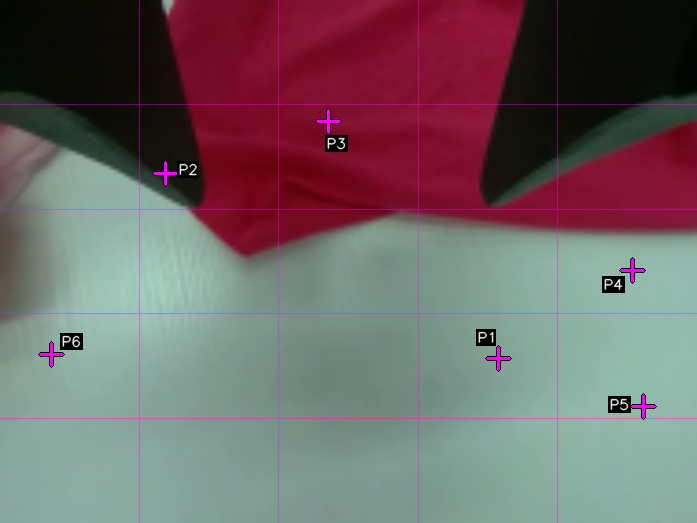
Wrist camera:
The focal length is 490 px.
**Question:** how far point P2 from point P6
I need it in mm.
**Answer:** 168

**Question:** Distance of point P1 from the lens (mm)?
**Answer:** 260

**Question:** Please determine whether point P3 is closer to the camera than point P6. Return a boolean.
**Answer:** False

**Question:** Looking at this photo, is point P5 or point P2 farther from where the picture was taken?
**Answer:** point P5

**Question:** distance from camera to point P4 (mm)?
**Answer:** 280

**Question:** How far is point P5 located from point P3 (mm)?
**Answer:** 231

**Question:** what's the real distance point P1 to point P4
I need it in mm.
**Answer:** 97

